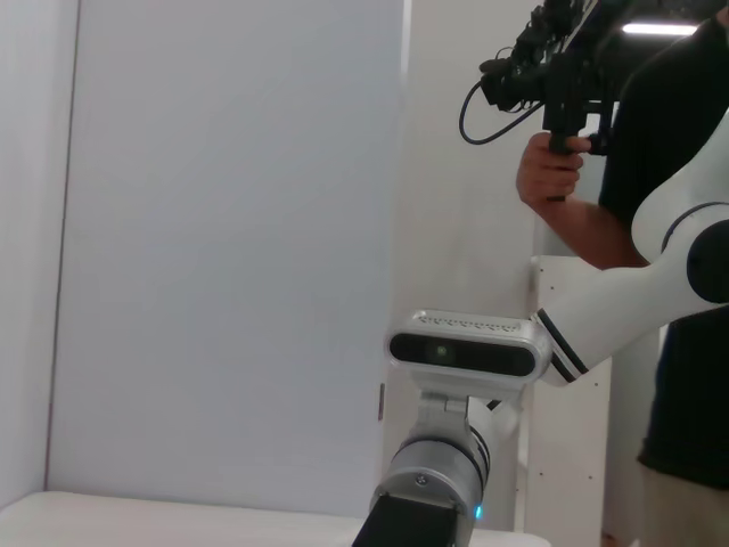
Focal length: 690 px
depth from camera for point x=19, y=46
approx. 71.3cm
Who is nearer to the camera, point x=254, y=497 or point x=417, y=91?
point x=254, y=497
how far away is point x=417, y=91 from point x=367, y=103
approx. 97.3cm
